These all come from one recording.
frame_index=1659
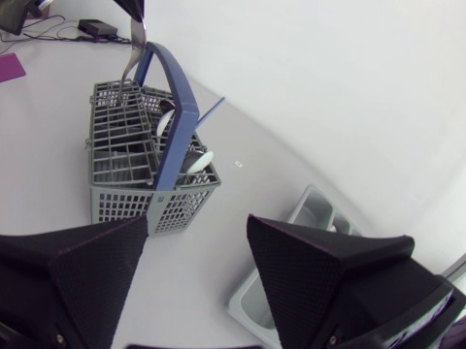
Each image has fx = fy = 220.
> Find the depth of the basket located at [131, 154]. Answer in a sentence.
The z-distance from the camera to the basket located at [131, 154] is 220mm.
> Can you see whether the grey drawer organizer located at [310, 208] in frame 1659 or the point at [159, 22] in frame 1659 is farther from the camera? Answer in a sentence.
Comparing how far the grey drawer organizer located at [310, 208] in frame 1659 and the point at [159, 22] in frame 1659 are from the camera, the farther is the point at [159, 22] in frame 1659.
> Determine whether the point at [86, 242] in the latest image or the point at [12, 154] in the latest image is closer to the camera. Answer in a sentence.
When the point at [86, 242] in the latest image and the point at [12, 154] in the latest image are compared by distance to the camera, the closer is the point at [86, 242] in the latest image.
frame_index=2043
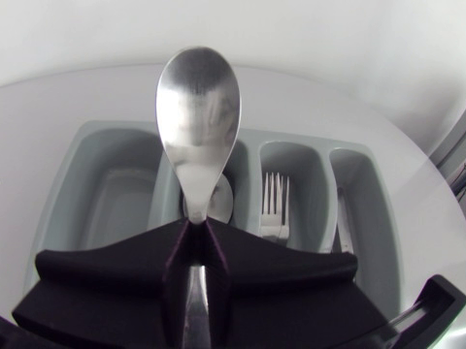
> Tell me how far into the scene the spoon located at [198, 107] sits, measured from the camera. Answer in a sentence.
Looking through the camera, the spoon located at [198, 107] is about 90mm away.
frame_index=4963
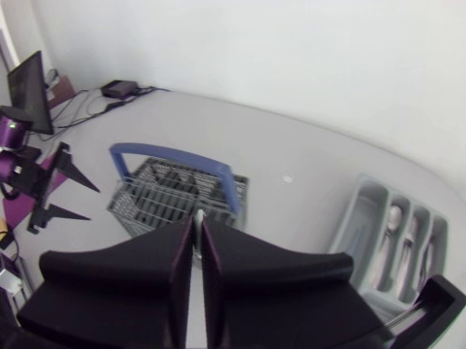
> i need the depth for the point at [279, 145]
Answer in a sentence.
Along the camera's viewing axis, the point at [279, 145] is 620mm out.
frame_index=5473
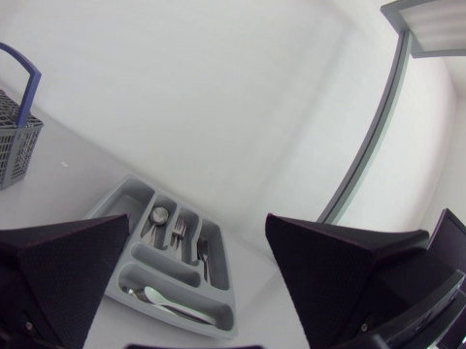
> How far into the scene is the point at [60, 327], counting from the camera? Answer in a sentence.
The picture puts the point at [60, 327] at a depth of 38mm.
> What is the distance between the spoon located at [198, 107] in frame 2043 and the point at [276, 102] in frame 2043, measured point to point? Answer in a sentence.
The Euclidean distance from the spoon located at [198, 107] in frame 2043 to the point at [276, 102] in frame 2043 measures 249mm.
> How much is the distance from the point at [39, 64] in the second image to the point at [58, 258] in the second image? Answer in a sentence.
The 3D distance between the point at [39, 64] in the second image and the point at [58, 258] in the second image comes to 496mm.
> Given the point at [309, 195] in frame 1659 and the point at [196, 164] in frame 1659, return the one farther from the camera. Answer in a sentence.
Of the two, the point at [309, 195] in frame 1659 and the point at [196, 164] in frame 1659, the farther is the point at [309, 195] in frame 1659.
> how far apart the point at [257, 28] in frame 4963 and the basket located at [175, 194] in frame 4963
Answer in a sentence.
The point at [257, 28] in frame 4963 and the basket located at [175, 194] in frame 4963 are 557mm apart.
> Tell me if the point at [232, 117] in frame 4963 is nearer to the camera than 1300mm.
yes
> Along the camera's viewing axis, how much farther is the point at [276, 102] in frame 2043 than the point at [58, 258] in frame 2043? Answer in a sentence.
The range offset of the point at [276, 102] in frame 2043 beyond the point at [58, 258] in frame 2043 is 278mm.
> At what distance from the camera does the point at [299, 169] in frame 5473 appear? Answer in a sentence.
The depth of the point at [299, 169] in frame 5473 is 903mm.
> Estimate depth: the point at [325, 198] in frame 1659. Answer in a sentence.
The point at [325, 198] in frame 1659 appears at a camera distance of 494mm.
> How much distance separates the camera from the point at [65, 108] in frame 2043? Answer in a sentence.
The picture puts the point at [65, 108] in frame 2043 at a depth of 248mm.
